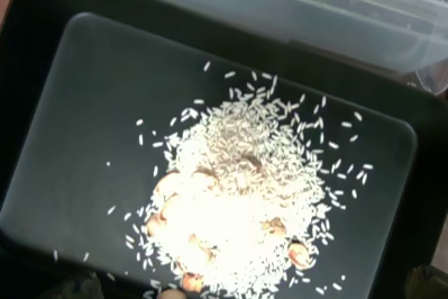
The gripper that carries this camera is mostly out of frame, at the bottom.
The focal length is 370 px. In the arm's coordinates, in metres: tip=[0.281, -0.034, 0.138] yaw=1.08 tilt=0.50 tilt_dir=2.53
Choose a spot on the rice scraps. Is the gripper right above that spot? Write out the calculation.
Rice scraps: at (239, 202)
Going straight down, the gripper lands at: (235, 218)
Gap right in the picture: about 0.003 m
Gap up in the picture: about 0.009 m
Picture right, in the arm's axes = (cos(yaw), sin(yaw)) = (cos(1.08), sin(1.08)) = (0.471, 0.882)
Picture up, in the arm's axes = (-sin(yaw), cos(yaw)) = (-0.882, 0.471)
Move = gap right * picture right + gap up * picture up = 0.003 * (0.471, 0.882) + 0.009 * (-0.882, 0.471) = (-0.007, 0.007) m
New position = tip + move = (0.281, -0.034) + (-0.007, 0.007) = (0.274, -0.027) m
Distance to move = sqrt((-0.007)^2 + 0.007^2) = 0.010 m
Lined up (within 0.02 m)? 0.010 < 0.02, so yes
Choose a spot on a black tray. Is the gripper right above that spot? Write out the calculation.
Black tray: at (14, 101)
Going straight down, the gripper lands at: (235, 218)
Gap right in the picture: about -0.135 m
Gap up in the picture: about 0.071 m
Picture right, in the arm's axes = (cos(yaw), sin(yaw)) = (cos(1.08), sin(1.08)) = (0.471, 0.882)
Picture up, in the arm's axes = (-sin(yaw), cos(yaw)) = (-0.882, 0.471)
Move = gap right * picture right + gap up * picture up = -0.135 * (0.471, 0.882) + 0.071 * (-0.882, 0.471) = (-0.126, -0.086) m
New position = tip + move = (0.281, -0.034) + (-0.126, -0.086) = (0.155, -0.120) m
Distance to move = sqrt((-0.126)^2 + (-0.086)^2) = 0.153 m
Lined up (within 0.02 m)? 0.153 >= 0.02, so no
